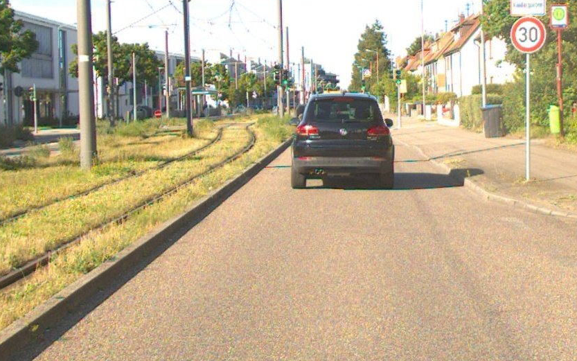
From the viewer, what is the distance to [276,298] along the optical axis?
895 centimetres

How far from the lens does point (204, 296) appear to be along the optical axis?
9.18 m

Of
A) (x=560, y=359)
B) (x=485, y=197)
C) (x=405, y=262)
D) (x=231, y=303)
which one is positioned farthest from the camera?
(x=485, y=197)

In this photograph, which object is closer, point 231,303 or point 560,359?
point 560,359

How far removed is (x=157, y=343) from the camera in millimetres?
7458

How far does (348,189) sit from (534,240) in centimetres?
750

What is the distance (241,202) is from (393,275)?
7584 mm

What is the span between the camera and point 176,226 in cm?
1346

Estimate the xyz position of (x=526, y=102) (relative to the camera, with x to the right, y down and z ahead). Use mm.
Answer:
(7581, -2333, 35146)

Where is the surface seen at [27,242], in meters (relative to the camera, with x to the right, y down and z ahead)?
(-2.71, 0.60, 12.03)

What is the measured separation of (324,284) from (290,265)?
1.35 metres

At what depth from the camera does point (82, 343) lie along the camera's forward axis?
7.50 meters

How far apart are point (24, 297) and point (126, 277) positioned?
139 centimetres

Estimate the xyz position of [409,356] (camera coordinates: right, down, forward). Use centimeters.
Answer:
(75, 104, 697)

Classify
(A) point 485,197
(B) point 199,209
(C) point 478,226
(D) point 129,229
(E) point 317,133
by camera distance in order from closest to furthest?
(D) point 129,229 → (C) point 478,226 → (B) point 199,209 → (A) point 485,197 → (E) point 317,133

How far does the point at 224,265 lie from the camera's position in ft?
35.3

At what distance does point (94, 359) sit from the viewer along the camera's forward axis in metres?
7.05

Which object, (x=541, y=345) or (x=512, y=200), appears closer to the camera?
(x=541, y=345)

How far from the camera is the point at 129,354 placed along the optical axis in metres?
7.17

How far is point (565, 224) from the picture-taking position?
13.9 meters

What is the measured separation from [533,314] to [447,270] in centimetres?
203

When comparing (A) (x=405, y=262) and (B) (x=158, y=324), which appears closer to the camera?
(B) (x=158, y=324)

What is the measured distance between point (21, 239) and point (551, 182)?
30.4 ft
